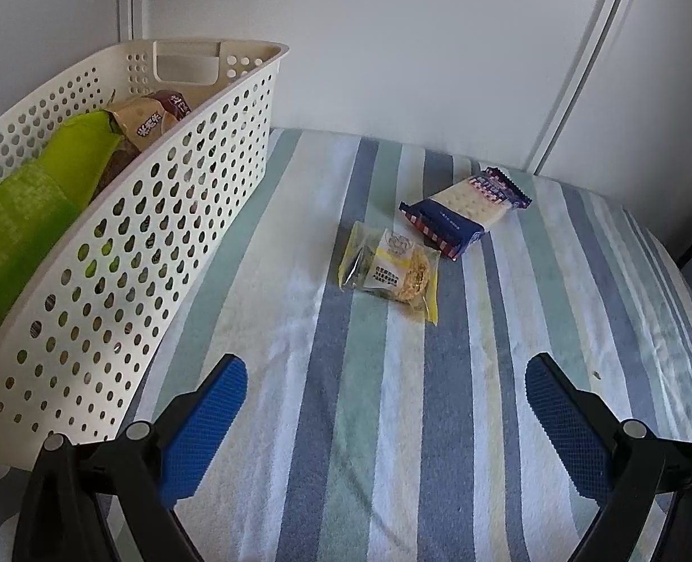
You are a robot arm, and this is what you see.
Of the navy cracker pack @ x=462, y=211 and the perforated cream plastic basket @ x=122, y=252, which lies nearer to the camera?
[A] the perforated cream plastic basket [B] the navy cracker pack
A
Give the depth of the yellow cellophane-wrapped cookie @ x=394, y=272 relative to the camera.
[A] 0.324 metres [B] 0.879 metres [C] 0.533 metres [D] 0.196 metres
D
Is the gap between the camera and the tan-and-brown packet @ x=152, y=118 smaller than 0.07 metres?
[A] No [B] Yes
A
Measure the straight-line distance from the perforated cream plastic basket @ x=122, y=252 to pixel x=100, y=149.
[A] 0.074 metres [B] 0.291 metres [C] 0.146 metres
A
